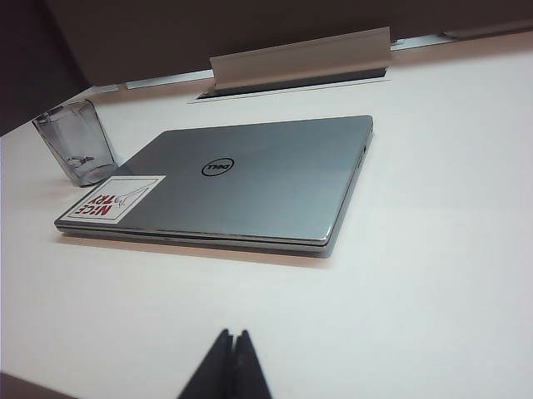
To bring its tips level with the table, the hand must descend 13 cm.
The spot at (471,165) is 0 cm above the table.
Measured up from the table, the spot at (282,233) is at 2 cm.
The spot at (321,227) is 2 cm above the table.
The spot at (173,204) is 2 cm above the table.
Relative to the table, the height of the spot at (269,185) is 2 cm.
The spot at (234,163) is 2 cm above the table.
